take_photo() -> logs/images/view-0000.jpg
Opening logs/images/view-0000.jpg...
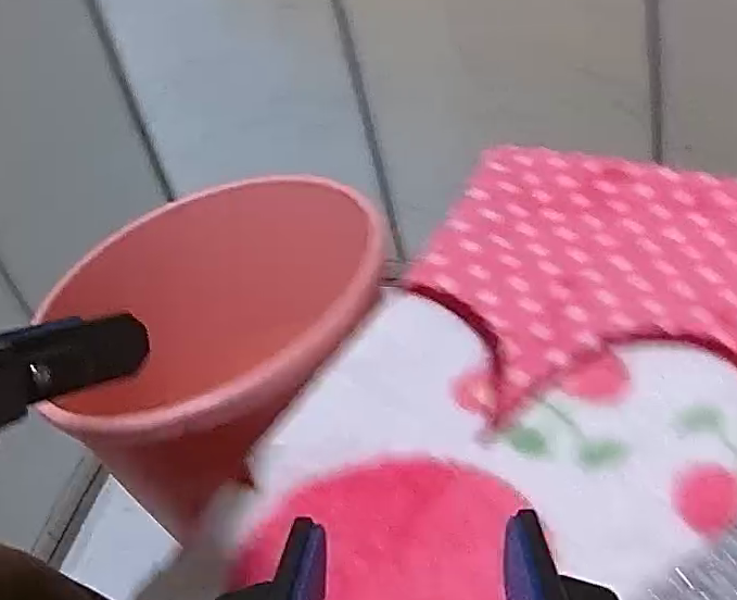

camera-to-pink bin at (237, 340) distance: 19.5 in
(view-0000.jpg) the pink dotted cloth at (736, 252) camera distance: 11.1 in
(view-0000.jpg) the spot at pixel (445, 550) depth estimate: 8.2 in
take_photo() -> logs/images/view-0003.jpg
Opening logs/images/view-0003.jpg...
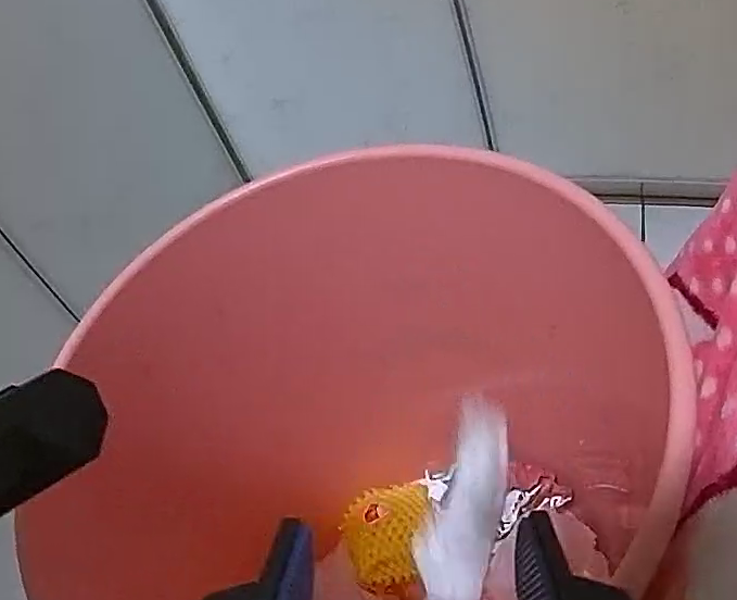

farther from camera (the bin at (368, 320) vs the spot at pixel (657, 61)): The spot at pixel (657, 61)
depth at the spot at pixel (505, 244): 9.7 in
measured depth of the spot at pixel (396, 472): 14.9 in
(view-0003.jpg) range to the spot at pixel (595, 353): 8.8 in
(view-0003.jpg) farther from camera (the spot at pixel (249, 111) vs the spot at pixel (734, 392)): The spot at pixel (249, 111)
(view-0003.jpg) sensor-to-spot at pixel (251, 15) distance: 30.0 in
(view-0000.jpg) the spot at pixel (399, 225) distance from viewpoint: 40.3 in
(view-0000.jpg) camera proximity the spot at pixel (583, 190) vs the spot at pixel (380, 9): The spot at pixel (583, 190)
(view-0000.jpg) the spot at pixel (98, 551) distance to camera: 32.9 in
